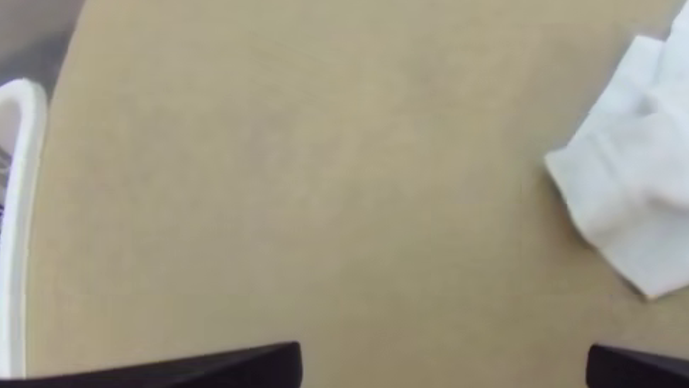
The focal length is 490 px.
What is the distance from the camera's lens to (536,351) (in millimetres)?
179

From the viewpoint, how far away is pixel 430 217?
20.9 cm

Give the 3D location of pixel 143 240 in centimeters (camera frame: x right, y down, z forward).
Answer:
(-10.6, 2.2, 24.0)

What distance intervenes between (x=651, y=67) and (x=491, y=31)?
8.5cm

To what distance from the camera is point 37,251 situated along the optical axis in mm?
259

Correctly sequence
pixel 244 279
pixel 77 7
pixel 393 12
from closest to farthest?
1. pixel 244 279
2. pixel 393 12
3. pixel 77 7

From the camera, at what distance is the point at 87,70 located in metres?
0.301

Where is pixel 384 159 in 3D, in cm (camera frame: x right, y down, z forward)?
(1.8, -1.6, 22.4)

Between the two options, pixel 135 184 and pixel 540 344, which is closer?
pixel 540 344

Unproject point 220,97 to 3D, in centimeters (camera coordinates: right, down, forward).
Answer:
(-6.9, -5.3, 25.9)

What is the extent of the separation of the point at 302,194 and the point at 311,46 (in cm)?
8.5

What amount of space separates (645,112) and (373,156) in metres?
0.128

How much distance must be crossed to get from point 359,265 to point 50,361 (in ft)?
0.624

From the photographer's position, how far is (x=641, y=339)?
0.169m

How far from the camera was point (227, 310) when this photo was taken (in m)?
0.216

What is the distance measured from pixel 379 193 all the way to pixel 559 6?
143 millimetres

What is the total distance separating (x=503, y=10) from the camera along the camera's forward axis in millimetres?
239

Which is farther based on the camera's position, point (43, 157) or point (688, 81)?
point (43, 157)

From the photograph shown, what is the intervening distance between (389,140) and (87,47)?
241 millimetres

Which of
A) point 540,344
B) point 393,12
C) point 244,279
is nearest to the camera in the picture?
point 540,344

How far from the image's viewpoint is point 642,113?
19.1 cm

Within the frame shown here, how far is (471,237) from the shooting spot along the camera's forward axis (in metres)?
0.202

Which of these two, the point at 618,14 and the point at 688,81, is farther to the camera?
the point at 618,14
